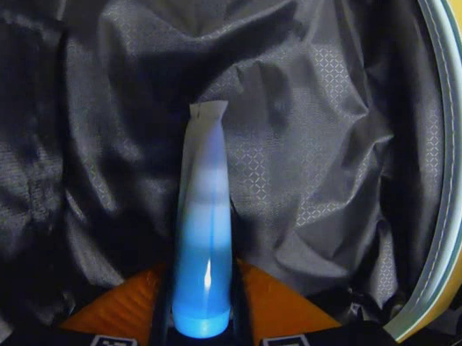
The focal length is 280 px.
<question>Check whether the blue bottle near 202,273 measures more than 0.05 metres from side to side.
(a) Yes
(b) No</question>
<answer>b</answer>
